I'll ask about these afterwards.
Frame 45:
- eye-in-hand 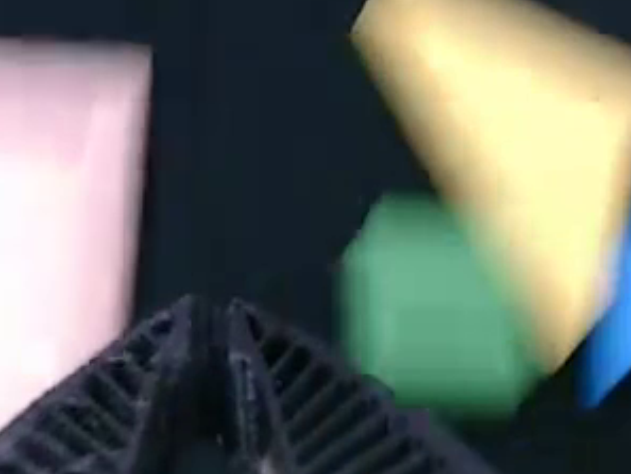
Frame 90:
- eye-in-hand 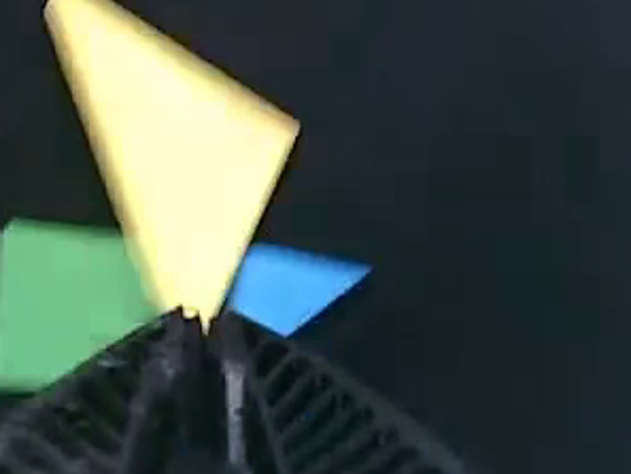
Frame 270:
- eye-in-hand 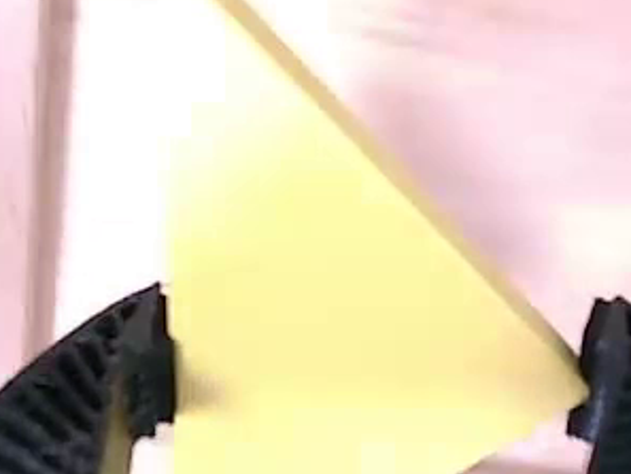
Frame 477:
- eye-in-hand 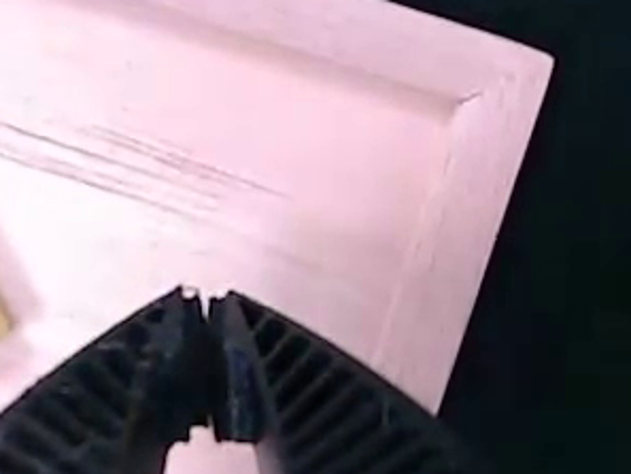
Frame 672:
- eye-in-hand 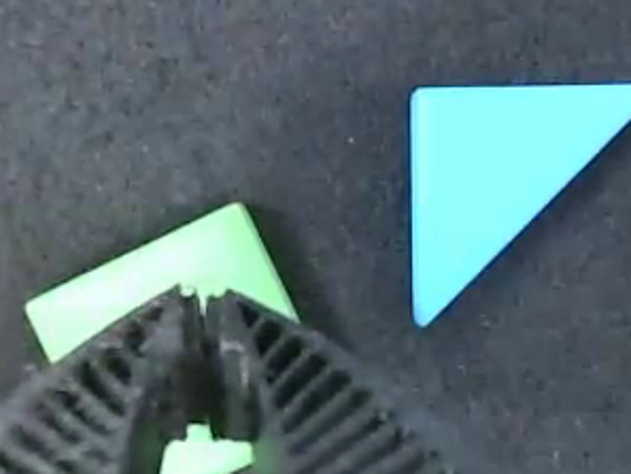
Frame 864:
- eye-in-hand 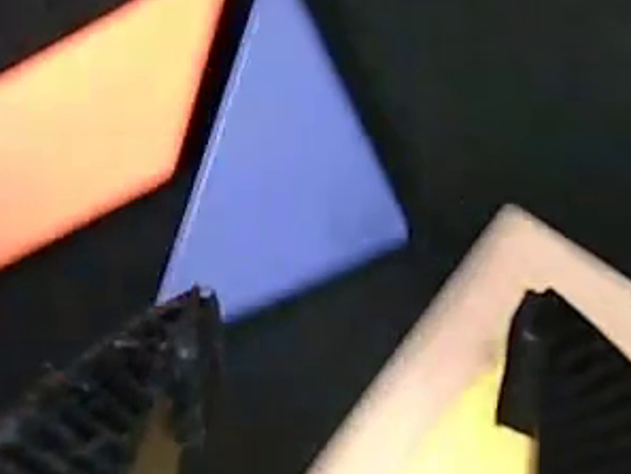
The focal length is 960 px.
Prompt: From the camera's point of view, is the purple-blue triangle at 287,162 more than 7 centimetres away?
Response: yes

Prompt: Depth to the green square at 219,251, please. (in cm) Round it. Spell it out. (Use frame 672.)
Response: fourteen centimetres

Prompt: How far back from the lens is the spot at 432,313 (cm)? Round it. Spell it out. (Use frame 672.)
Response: fourteen centimetres

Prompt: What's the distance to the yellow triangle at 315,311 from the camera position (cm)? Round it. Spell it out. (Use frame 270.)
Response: eleven centimetres

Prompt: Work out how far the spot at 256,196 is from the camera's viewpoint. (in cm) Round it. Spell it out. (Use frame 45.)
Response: twenty-one centimetres

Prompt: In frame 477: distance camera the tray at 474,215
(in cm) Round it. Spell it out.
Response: fourteen centimetres

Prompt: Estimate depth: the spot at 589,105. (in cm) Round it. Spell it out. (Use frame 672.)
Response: fourteen centimetres

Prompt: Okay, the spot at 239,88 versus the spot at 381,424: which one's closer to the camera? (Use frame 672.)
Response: the spot at 381,424

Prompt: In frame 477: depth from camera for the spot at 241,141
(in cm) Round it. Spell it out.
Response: fourteen centimetres

